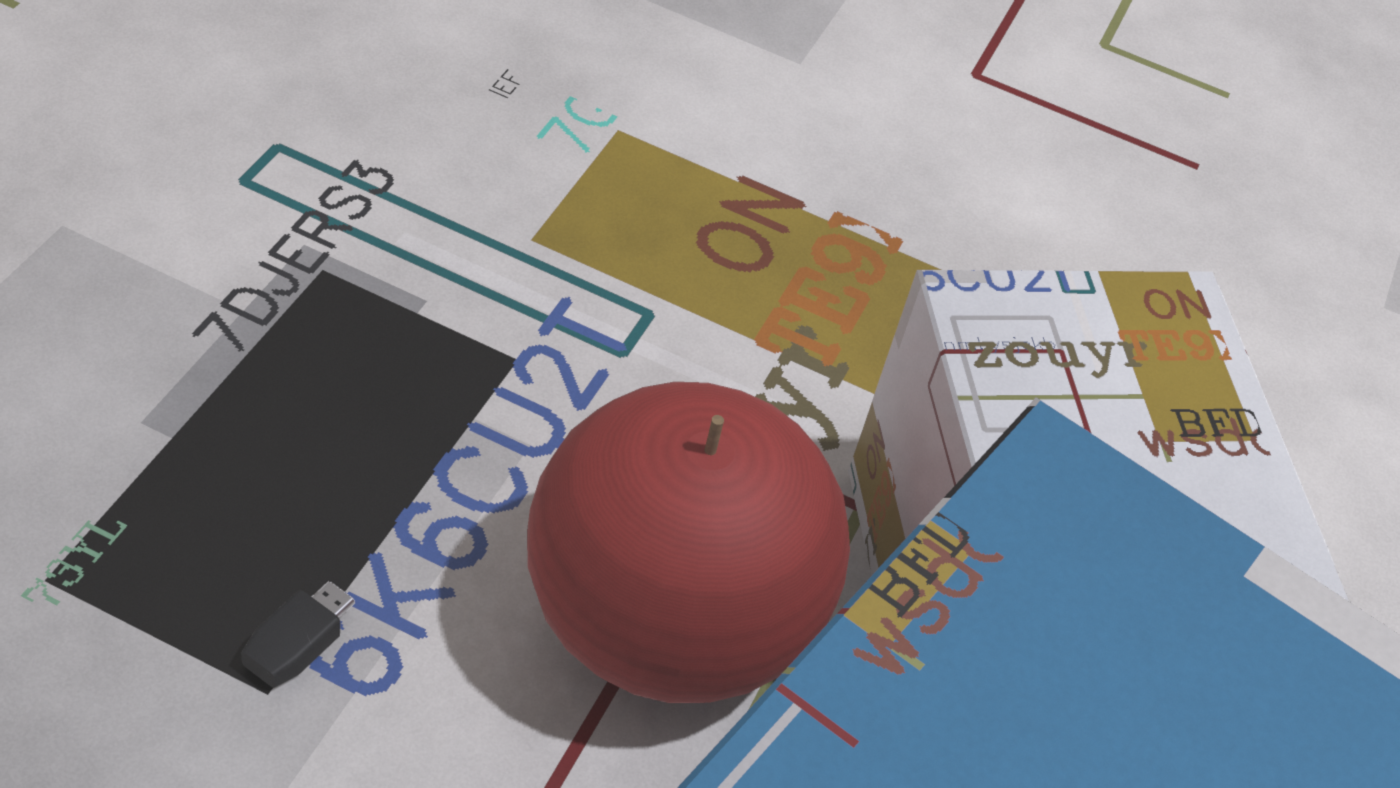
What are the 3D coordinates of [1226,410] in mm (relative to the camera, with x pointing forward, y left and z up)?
(395, -113, -4)

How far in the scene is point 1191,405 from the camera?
39.5 centimetres

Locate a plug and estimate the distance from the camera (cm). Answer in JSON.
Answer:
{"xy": [296, 634], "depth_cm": 40.5}

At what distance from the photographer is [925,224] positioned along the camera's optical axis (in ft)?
1.74

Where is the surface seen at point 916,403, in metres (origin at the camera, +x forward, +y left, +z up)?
(0.411, -0.048, -0.002)

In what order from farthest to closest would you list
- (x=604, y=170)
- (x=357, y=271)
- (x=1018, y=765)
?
(x=604, y=170) → (x=357, y=271) → (x=1018, y=765)

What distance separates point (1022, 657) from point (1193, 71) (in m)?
0.45

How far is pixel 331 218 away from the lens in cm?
49.7

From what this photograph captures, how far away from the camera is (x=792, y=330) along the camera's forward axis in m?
0.50

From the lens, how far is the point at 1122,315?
409 millimetres

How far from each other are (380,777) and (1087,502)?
0.771 ft

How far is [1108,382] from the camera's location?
39.5 centimetres

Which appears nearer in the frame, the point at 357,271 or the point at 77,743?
the point at 77,743

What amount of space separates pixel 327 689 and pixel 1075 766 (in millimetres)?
259

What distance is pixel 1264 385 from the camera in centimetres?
50.8

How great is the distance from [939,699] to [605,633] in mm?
205

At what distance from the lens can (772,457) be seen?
384 millimetres

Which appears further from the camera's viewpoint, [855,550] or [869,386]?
[869,386]
